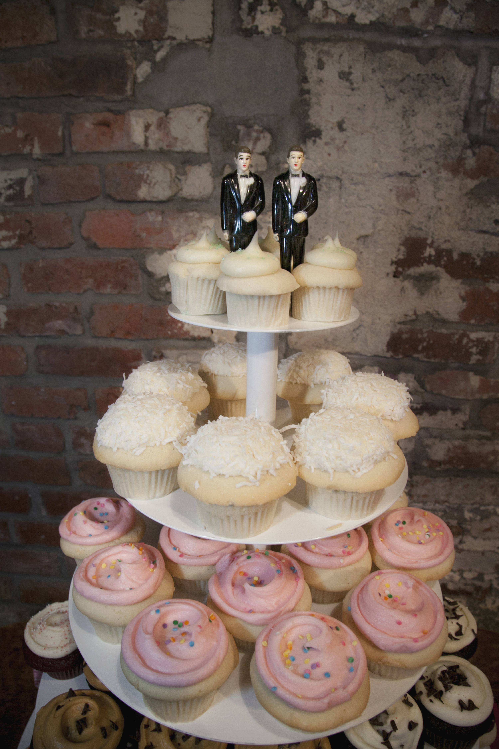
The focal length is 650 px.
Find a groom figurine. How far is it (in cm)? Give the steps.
Position in the image: (293, 208)
Endpoints: (289, 270), (296, 145)
Apparent size = √((296 − 289)² + (270 − 145)²) = 125 px
Actual size ≈ 11.0 cm
Distance from the camera = focal length × actual size ÷ apparent size = 650 × 11.0 ÷ 125 = 57.2 cm
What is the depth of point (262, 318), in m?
0.558
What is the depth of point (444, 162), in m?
0.754
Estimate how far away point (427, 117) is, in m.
0.741
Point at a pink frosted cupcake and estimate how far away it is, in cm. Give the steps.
Position in the image: (396, 622)
Endpoints: (367, 575), (423, 665)
Apparent size = √((423 − 367)² + (665 − 575)²) = 106 px
Actual size ≈ 9.1 cm
Distance from the camera = focal length × actual size ÷ apparent size = 650 × 9.1 ÷ 106 = 55.8 cm
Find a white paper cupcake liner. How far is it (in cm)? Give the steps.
Position in the image: (236, 519)
Endpoints: (200, 519), (273, 518)
Apparent size = √((273 − 200)² + (519 − 518)²) = 73 px
Actual size ≈ 6.2 cm
Distance from the camera = focal length × actual size ÷ apparent size = 650 × 6.2 ÷ 73 = 55.2 cm
